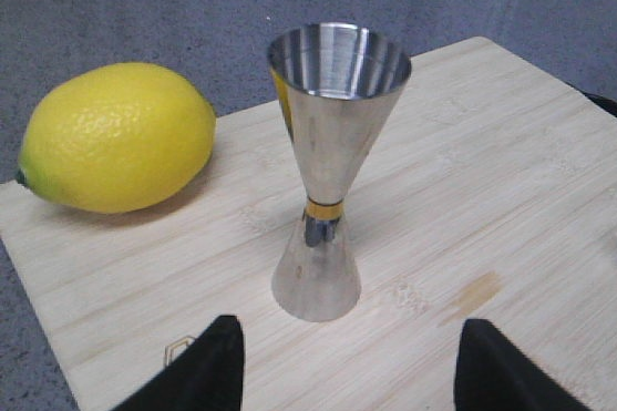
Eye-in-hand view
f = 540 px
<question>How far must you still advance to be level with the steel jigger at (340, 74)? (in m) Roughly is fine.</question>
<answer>0.10 metres.</answer>
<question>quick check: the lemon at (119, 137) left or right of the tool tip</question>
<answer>I'm going with left.</answer>
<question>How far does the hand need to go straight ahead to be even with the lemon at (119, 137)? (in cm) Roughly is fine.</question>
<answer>13 centimetres or so.</answer>
